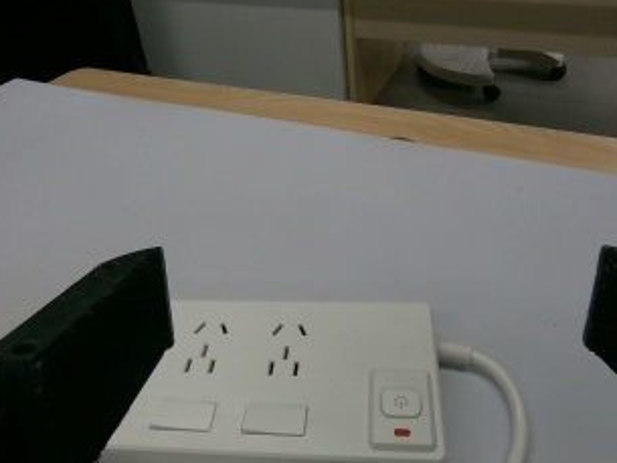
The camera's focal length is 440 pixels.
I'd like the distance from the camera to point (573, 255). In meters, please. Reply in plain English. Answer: From where the picture was taken, point (573, 255) is about 0.286 meters away.
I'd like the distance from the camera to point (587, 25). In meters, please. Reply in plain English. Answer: From where the picture was taken, point (587, 25) is about 1.155 meters away.
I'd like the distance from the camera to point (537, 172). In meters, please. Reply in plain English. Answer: From where the picture was taken, point (537, 172) is about 0.357 meters away.
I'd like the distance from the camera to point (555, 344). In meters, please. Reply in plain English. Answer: From where the picture was taken, point (555, 344) is about 0.240 meters away.
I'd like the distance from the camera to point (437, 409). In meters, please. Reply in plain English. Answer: From where the picture was taken, point (437, 409) is about 0.198 meters away.
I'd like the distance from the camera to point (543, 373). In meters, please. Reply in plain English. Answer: From where the picture was taken, point (543, 373) is about 0.229 meters away.
